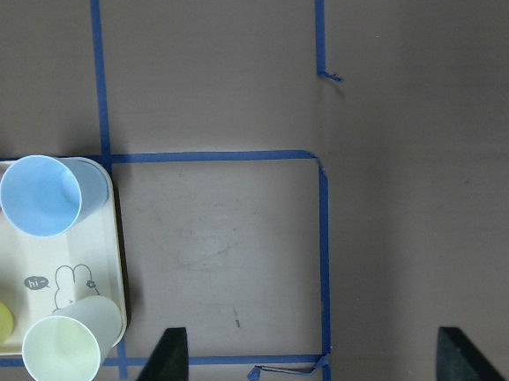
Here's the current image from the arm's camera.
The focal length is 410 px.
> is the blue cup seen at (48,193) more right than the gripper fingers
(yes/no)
no
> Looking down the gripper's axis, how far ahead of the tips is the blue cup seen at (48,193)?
roughly 27.7 cm
